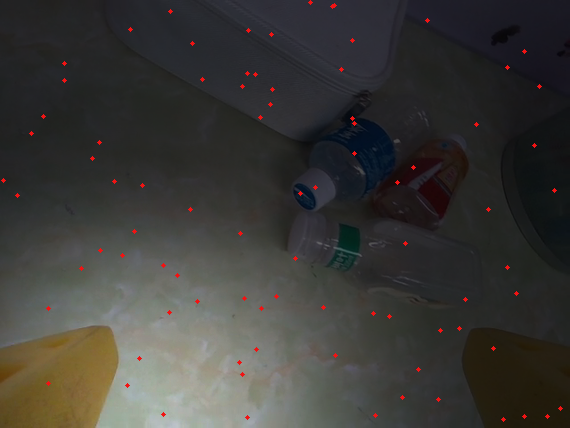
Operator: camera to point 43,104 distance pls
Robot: 248 mm
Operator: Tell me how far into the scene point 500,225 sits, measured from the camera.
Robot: 432 mm
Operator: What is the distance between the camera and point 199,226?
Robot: 270 mm
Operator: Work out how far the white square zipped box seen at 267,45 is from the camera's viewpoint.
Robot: 245 mm
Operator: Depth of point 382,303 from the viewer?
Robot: 320 mm
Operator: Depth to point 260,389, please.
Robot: 251 mm
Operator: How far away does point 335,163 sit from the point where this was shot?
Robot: 287 mm
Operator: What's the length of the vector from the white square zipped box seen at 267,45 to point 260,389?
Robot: 245 mm
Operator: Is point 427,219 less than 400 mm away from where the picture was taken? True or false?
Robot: true
